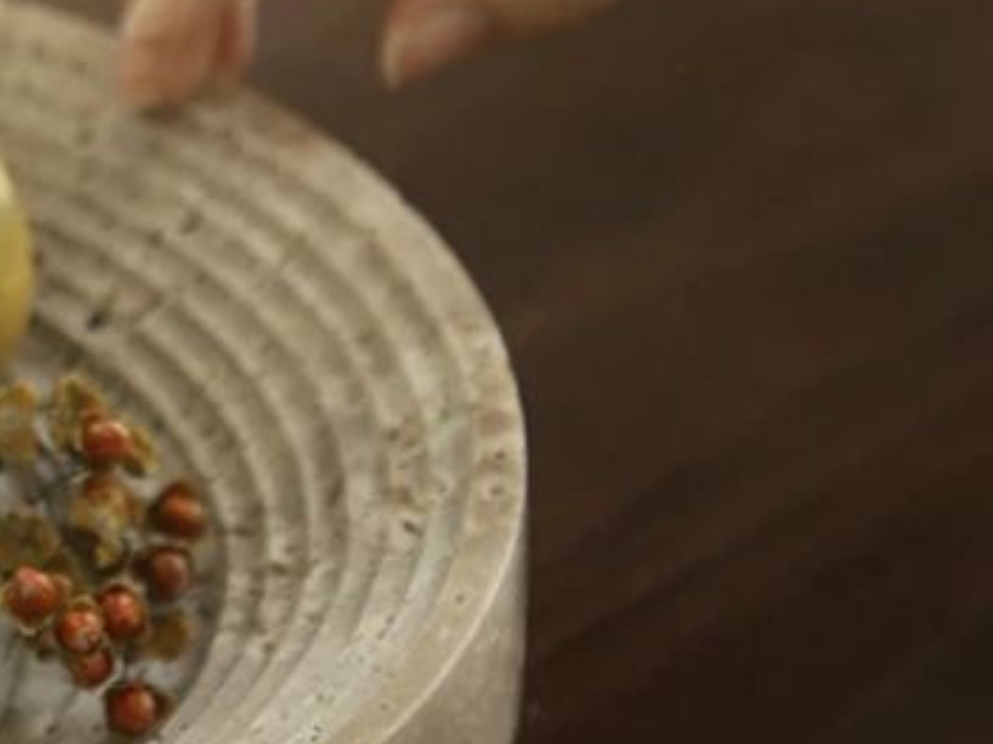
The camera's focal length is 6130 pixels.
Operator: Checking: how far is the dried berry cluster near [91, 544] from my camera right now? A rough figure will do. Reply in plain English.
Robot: The estimated depth of the dried berry cluster near [91, 544] from the camera is 0.82 meters.
